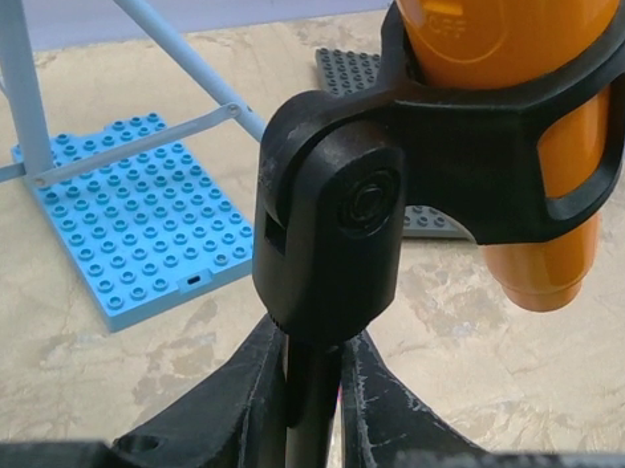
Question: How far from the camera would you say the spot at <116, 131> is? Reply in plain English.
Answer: The camera is separated from the spot at <116, 131> by 50.5 cm.

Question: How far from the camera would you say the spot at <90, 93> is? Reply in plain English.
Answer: The camera is separated from the spot at <90, 93> by 57.0 cm.

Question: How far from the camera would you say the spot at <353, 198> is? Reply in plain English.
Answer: The camera is separated from the spot at <353, 198> by 8.7 cm.

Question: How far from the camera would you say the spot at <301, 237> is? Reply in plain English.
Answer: The camera is separated from the spot at <301, 237> by 8.8 cm.

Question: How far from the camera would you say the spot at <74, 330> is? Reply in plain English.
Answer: The camera is separated from the spot at <74, 330> by 38.8 cm.

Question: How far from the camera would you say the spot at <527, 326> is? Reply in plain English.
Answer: The camera is separated from the spot at <527, 326> by 45.7 cm.

